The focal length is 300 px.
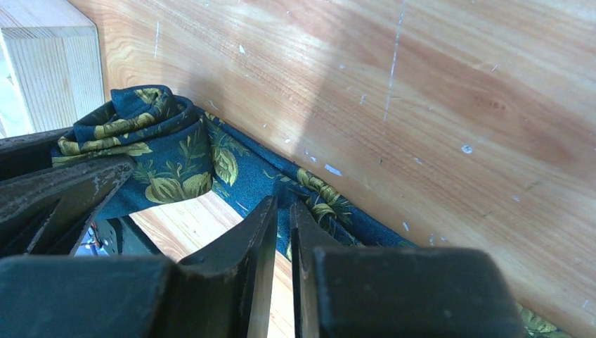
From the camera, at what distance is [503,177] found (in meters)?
0.095

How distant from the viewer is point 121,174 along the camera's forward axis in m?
0.139

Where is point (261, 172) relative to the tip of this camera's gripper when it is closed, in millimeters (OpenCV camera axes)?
(-11, -16, 4)

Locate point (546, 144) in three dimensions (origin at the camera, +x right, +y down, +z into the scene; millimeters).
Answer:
(72, -7, 85)

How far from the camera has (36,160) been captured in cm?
12.1

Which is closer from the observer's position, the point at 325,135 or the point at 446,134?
the point at 446,134

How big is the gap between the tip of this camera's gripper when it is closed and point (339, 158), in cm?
3.9

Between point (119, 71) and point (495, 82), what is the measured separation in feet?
0.765

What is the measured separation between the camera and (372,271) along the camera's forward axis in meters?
0.032

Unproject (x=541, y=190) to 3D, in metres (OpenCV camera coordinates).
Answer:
(0.074, 0.007, 0.090)

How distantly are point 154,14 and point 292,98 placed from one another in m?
0.103

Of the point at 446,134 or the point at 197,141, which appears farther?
the point at 197,141

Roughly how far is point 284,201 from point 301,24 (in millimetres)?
78

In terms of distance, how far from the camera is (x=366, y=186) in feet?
0.418

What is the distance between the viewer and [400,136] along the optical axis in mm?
110

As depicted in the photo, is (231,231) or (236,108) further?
(236,108)

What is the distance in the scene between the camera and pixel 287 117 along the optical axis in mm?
140

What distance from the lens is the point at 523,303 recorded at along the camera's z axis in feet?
0.346

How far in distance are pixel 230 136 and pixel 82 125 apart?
0.066 meters

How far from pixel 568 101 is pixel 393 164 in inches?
2.09

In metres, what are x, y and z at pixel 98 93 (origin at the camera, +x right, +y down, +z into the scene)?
(-0.161, -0.061, 0.246)

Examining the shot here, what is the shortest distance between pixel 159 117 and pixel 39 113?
145 mm

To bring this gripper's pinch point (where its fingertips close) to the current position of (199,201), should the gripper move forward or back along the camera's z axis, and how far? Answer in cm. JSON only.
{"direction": "forward", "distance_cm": 7.0}

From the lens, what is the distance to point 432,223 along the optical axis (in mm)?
115

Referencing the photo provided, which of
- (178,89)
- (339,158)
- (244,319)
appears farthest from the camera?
(178,89)

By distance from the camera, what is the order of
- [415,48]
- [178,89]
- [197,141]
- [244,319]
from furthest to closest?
[178,89] → [197,141] → [415,48] → [244,319]

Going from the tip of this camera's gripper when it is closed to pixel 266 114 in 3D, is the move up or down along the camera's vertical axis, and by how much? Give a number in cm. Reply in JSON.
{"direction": "up", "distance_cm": 4.4}
